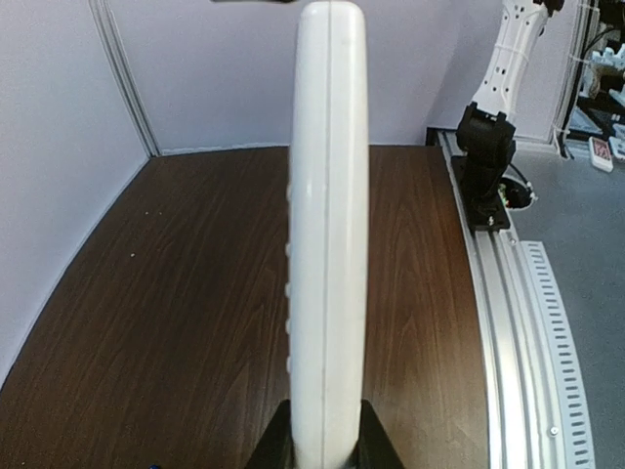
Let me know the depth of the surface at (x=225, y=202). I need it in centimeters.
Around 57.2 cm.

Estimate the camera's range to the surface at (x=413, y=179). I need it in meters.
Approximately 0.563 m.

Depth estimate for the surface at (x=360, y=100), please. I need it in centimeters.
About 6.6 cm from the camera.

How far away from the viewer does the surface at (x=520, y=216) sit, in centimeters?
The surface at (x=520, y=216) sits about 47.1 cm away.

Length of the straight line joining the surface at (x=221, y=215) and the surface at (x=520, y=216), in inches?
Approximately 19.9 in.

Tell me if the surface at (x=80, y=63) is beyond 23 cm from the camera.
yes

